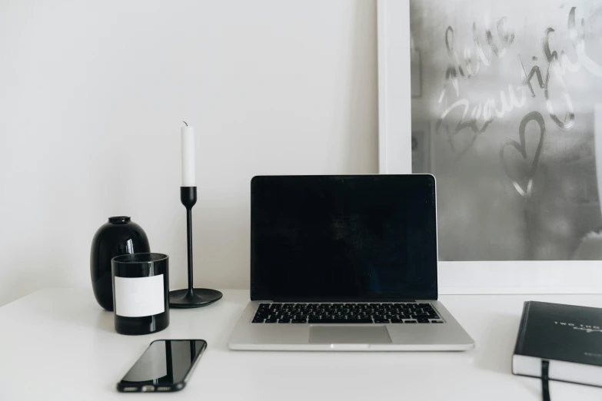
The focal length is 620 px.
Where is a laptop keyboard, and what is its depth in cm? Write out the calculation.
Position in the image: (347, 313)
Opposite edges: (256, 313), (437, 313)
Size in the image = 437 - 256 = 181 px
Physical size: about 27.0 cm
Distance = focal length * physical size / size in the image = 620 * 27.0 / 181 = 92.5 cm
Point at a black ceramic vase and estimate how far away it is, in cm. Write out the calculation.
Position in the image: (111, 248)
Opposite edges: (96, 299), (128, 217)
Size in the image = sqrt((128 - 96)^2 + (299 - 217)^2) = 88 px
Physical size: about 14.0 cm
Distance = focal length * physical size / size in the image = 620 * 14.0 / 88 = 98.6 cm
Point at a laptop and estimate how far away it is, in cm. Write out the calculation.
Position in the image: (346, 266)
Opposite edges: (251, 253), (436, 280)
Size in the image = sqrt((436 - 251)^2 + (280 - 253)^2) = 187 px
Physical size: about 29.8 cm
Distance = focal length * physical size / size in the image = 620 * 29.8 / 187 = 98.8 cm
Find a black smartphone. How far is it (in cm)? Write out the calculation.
Position in the image: (163, 366)
Opposite edges: (118, 390), (206, 343)
Size in the image = sqrt((206 - 118)^2 + (390 - 343)^2) = 100 px
Physical size: about 12.3 cm
Distance = focal length * physical size / size in the image = 620 * 12.3 / 100 = 76.3 cm
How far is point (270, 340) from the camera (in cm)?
82.2
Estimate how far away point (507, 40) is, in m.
1.066
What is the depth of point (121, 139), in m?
1.134
